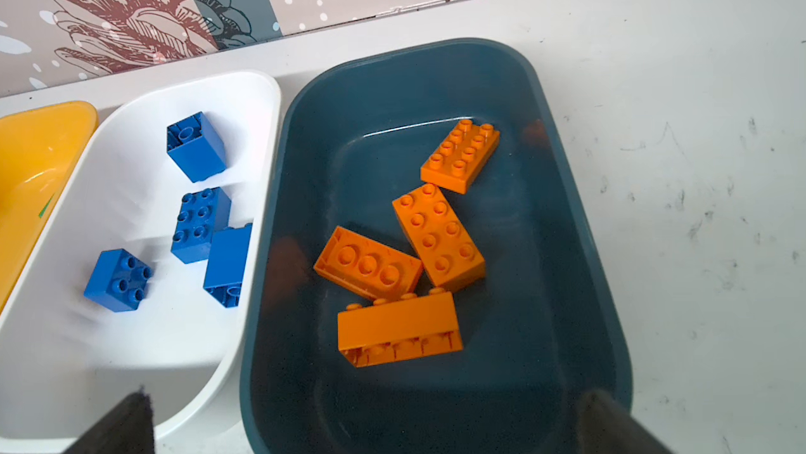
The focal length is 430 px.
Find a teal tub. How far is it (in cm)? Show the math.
Pixel: (418, 420)
Opposite edges: (255, 274), (604, 274)
Size in pixels = 604 - 255 = 349 px
Actual size ≈ 16.4 cm
Depth = focal length · actual size / size in pixels = 430 · 16.4 / 349 = 20.2 cm
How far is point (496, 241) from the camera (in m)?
0.267
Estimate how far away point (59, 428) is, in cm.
25.0
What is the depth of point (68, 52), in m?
0.554
